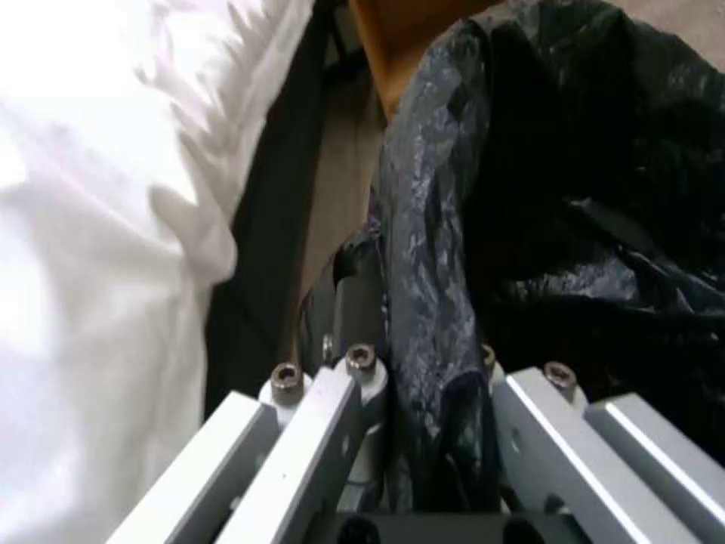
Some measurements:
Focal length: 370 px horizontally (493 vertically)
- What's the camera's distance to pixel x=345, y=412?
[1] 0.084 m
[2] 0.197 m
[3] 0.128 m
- 1
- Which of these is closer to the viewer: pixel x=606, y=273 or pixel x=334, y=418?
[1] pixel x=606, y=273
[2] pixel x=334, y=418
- 2
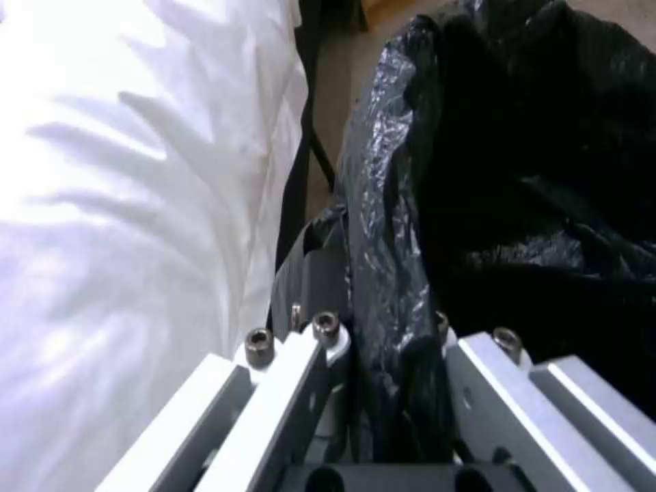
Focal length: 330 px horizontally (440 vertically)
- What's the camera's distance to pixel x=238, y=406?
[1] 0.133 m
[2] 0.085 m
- 2
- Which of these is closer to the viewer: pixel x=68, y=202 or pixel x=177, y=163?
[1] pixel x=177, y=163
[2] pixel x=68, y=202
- 2
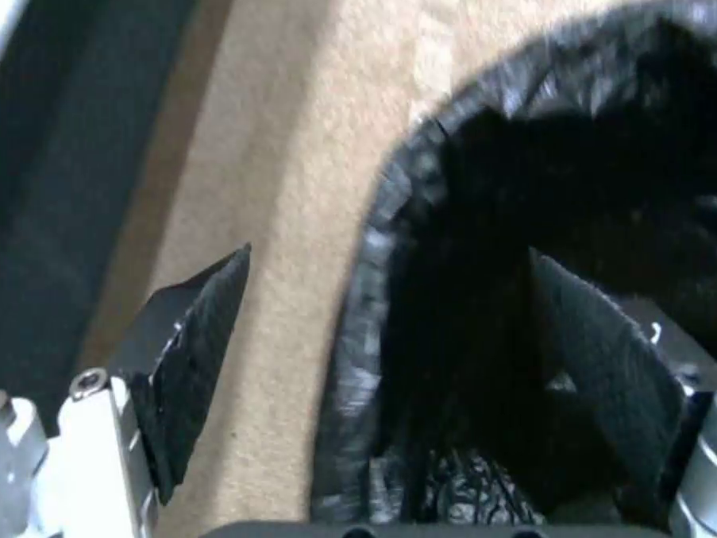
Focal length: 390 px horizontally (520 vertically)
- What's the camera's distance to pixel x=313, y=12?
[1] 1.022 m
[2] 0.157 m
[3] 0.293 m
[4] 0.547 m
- 4
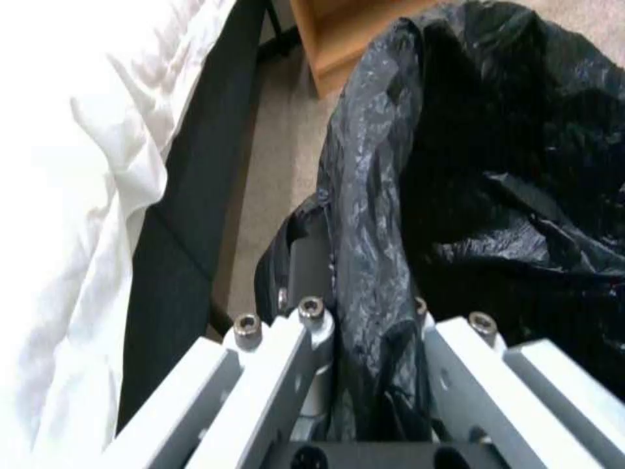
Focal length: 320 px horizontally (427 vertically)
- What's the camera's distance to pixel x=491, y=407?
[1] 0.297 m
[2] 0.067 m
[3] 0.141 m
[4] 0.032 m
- 2
